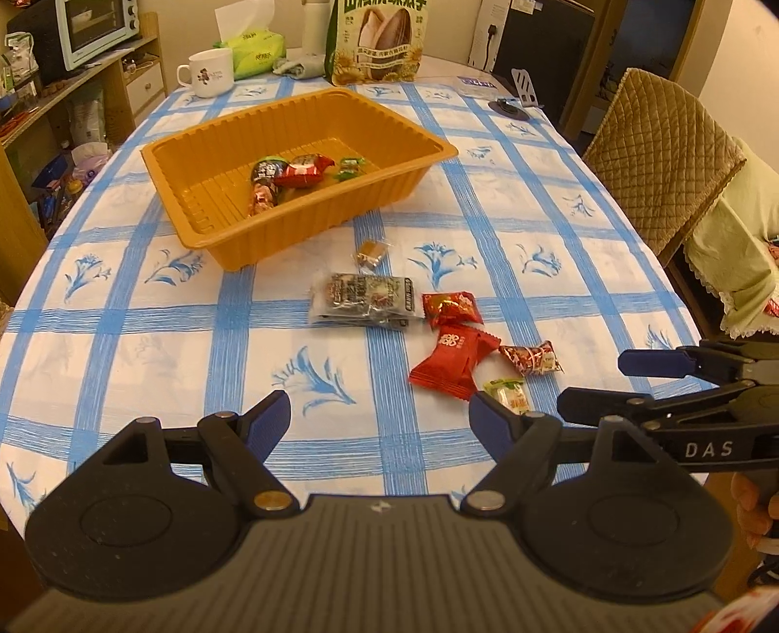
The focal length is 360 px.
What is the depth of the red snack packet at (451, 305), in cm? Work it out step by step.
Real size ~ 2.3 cm
Edge pixels: (451, 293), (453, 322)
Apparent size = sqrt((453 - 451)**2 + (322 - 293)**2) = 29 px
Distance from the camera = focal length * real size / apparent size = 360 * 2.3 / 29 = 28.6 cm
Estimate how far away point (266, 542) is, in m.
0.05
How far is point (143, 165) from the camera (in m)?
0.39
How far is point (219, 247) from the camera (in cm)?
25.0
